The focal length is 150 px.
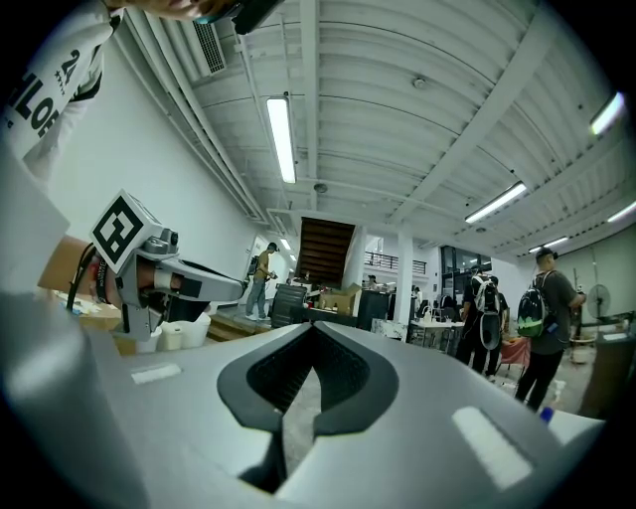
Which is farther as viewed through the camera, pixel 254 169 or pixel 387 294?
pixel 387 294

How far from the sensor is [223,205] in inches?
96.67

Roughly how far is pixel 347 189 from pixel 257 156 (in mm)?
1547

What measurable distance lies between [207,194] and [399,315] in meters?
3.89

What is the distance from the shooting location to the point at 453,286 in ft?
13.10

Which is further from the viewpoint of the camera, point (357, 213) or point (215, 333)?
point (357, 213)

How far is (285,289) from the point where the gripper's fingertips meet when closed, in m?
2.72

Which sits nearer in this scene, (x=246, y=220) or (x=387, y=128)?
(x=387, y=128)

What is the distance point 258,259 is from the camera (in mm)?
2830

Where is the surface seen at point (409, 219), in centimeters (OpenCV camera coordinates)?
(199.6, -68.7, 282.6)

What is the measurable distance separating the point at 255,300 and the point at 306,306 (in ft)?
3.58

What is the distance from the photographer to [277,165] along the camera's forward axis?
2102mm

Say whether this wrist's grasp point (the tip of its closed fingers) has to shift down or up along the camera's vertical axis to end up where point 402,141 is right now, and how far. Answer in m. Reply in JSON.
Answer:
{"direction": "up", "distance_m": 1.340}

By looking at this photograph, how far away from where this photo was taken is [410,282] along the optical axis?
100.35 inches

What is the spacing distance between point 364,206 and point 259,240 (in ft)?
9.56

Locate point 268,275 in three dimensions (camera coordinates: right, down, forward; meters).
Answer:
(-0.899, 0.468, 2.821)

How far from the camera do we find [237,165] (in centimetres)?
221.0

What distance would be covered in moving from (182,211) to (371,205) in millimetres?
3140

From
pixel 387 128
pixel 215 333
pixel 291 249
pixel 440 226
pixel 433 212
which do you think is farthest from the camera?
pixel 291 249

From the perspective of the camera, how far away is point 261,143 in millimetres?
1744

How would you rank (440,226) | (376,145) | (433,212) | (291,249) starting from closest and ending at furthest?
(376,145)
(433,212)
(440,226)
(291,249)

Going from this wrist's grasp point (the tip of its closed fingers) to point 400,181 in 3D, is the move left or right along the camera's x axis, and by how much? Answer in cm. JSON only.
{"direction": "right", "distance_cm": 131.5}

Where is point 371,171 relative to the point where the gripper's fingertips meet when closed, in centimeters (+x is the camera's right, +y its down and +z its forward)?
(81.8, -121.7, 184.7)

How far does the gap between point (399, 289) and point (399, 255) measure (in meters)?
0.70

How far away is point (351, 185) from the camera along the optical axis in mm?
2020

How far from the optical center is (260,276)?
2791mm

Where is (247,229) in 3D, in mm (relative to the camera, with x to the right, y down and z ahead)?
(-1646, -554, 3479)
